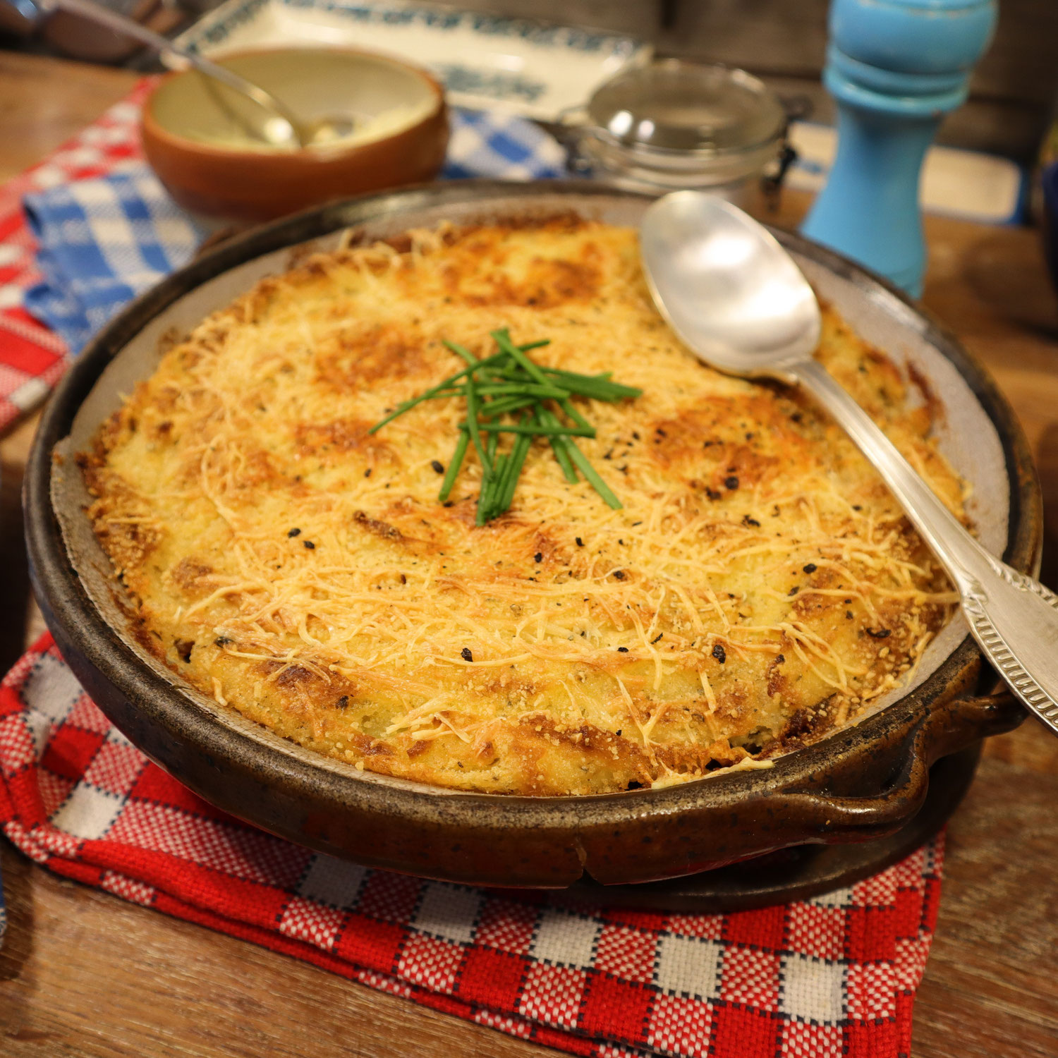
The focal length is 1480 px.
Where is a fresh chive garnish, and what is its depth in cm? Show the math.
Pixel: (533, 419)
Endpoints: (377, 423), (637, 396)
Span in the image = √((637 − 377)² + (423 − 396)²) = 261 px
Actual span ≈ 7.8 cm
Depth = focal length × actual span / span in the image = 1480 × 7.8 / 261 = 44.2 cm
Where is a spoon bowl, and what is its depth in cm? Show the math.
Pixel: (727, 285)
Endpoints: (653, 204), (797, 361)
Span in the image = √((797 − 653)² + (361 − 204)²) = 213 px
Actual span ≈ 7.0 cm
Depth = focal length × actual span / span in the image = 1480 × 7.0 / 213 = 48.6 cm
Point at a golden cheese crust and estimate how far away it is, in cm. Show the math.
Pixel: (551, 578)
Endpoints: (82, 457), (951, 597)
Span in the image = √((951 − 82)² + (597 − 457)²) = 880 px
Actual span ≈ 24.4 cm
Depth = focal length × actual span / span in the image = 1480 × 24.4 / 880 = 41.0 cm
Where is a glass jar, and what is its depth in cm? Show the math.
Pixel: (679, 129)
Endpoints: (569, 131), (785, 127)
Span in the image = √((785 − 569)² + (131 − 127)²) = 216 px
Actual span ≈ 8.1 cm
Depth = focal length × actual span / span in the image = 1480 × 8.1 / 216 = 55.5 cm
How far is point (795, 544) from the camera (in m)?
0.415
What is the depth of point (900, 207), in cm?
56.1
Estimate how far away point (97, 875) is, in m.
0.396
